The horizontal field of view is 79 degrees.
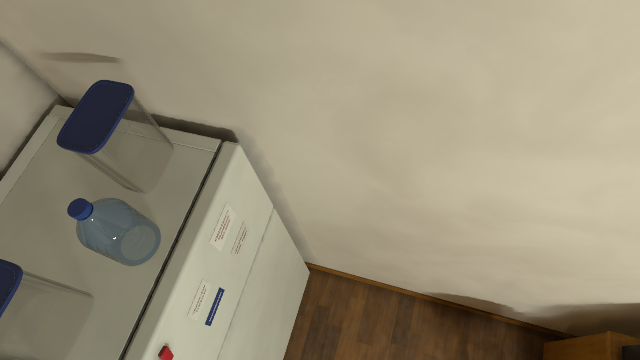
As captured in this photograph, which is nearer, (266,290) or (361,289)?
(266,290)

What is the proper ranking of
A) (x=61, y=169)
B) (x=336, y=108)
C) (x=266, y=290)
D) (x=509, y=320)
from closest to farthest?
(x=336, y=108), (x=61, y=169), (x=266, y=290), (x=509, y=320)

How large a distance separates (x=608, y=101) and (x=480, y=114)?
7.99 inches

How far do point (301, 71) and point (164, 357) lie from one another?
0.728m

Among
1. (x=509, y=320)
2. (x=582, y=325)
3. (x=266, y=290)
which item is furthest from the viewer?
(x=509, y=320)

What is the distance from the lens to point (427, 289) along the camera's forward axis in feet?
7.164

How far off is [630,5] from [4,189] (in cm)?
146.0

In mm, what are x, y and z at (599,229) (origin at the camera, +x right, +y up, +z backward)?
(742, -131, -1030)

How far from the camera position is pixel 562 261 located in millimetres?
1288

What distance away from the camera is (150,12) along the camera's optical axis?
0.784 meters

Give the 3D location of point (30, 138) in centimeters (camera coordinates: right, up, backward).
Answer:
(-90.6, 13.0, -121.4)

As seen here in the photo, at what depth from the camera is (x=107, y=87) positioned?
910mm

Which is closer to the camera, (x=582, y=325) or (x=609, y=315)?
(x=609, y=315)

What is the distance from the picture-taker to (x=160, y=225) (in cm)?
100.7

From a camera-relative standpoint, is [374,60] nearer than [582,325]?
Yes

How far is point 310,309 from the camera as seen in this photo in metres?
2.420

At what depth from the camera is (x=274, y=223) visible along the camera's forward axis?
1.543 meters

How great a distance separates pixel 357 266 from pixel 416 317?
525mm

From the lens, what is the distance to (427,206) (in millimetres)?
1215

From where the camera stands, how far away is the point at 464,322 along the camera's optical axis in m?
2.296

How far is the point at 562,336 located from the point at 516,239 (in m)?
1.385

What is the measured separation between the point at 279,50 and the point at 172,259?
1.859 ft

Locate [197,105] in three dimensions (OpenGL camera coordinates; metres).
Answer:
(-0.338, 0.206, -1.071)
